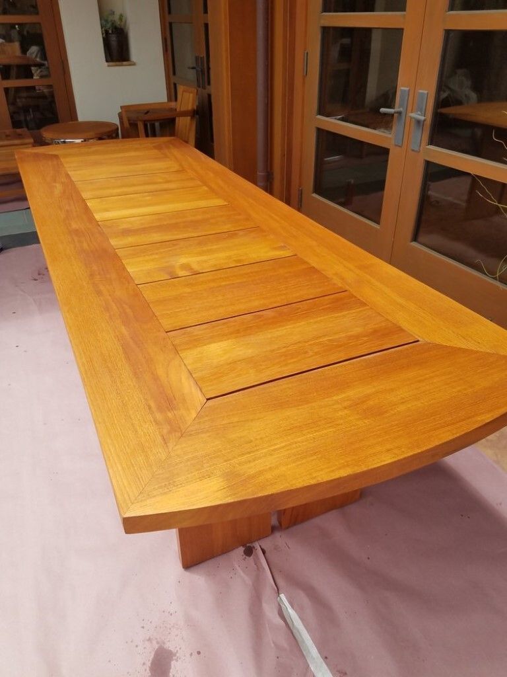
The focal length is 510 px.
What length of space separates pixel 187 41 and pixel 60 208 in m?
3.59

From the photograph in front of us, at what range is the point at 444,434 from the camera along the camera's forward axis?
78 centimetres

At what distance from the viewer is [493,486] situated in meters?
1.57

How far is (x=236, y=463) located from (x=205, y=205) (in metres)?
1.21

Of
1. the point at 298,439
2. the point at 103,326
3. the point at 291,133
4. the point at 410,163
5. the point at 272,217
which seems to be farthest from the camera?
the point at 291,133

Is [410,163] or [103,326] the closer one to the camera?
[103,326]

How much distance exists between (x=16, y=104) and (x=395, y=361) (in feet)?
18.2

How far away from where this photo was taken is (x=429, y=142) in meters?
2.35

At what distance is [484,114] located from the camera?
82.6 inches

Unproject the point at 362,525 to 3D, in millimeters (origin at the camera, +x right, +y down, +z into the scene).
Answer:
(307, 526, 1448)

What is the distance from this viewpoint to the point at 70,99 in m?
5.31

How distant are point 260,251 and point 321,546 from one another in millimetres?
820

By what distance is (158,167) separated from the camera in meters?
2.17

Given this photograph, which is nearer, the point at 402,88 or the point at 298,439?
the point at 298,439

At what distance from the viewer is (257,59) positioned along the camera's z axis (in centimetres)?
326

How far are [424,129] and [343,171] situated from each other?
0.71 m

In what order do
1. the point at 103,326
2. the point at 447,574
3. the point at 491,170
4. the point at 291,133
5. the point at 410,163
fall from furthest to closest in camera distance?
the point at 291,133 → the point at 410,163 → the point at 491,170 → the point at 447,574 → the point at 103,326

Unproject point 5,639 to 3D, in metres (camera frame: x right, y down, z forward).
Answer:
(-0.57, 0.69, 1.17)

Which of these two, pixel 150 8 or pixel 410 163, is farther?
pixel 150 8

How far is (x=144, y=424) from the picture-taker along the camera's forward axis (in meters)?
0.82

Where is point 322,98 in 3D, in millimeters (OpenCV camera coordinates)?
(407, -1412, 3027)

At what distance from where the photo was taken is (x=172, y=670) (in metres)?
1.12

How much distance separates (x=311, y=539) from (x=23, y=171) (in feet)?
6.03
